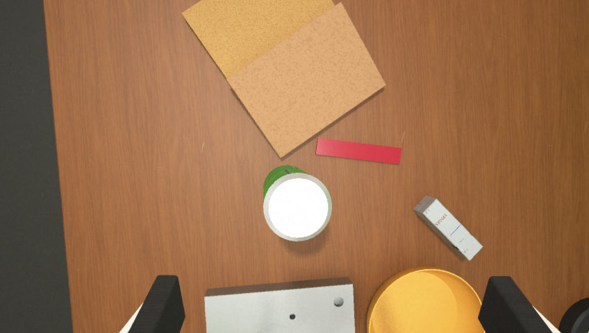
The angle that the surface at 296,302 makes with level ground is 0 deg.
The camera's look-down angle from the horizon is 84 deg.
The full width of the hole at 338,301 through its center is 1.1 cm.
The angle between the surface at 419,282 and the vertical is 90 deg.
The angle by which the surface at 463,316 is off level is 55 deg.
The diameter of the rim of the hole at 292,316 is 0.6 cm.
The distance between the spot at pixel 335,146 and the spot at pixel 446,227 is 15.1 cm.
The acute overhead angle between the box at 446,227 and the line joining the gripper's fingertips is 45 deg.
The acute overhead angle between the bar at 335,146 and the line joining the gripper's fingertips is 7 deg.
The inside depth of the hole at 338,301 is 0.6 cm.
